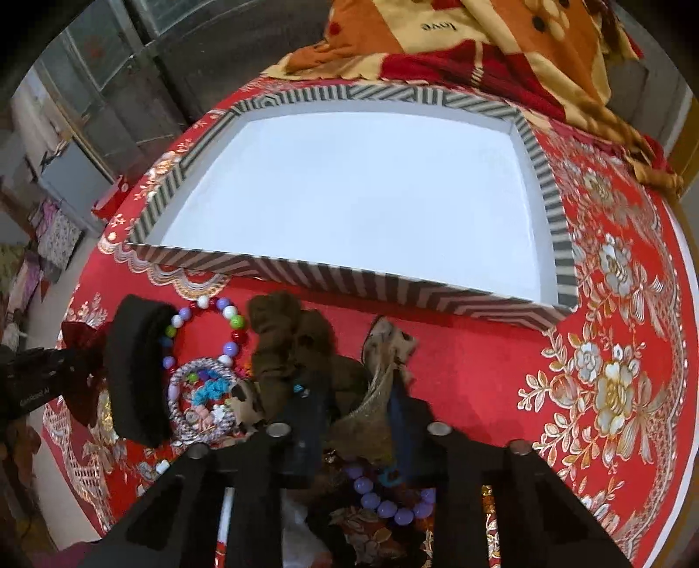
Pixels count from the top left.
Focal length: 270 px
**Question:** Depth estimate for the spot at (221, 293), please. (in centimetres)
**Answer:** 17.5

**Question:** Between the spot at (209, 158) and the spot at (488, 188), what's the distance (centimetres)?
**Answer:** 28.3

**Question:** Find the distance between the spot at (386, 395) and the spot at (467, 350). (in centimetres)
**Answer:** 6.3

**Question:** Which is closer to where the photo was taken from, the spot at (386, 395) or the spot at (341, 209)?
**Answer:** spot at (386, 395)

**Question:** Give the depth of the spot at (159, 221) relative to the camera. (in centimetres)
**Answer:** 19.8

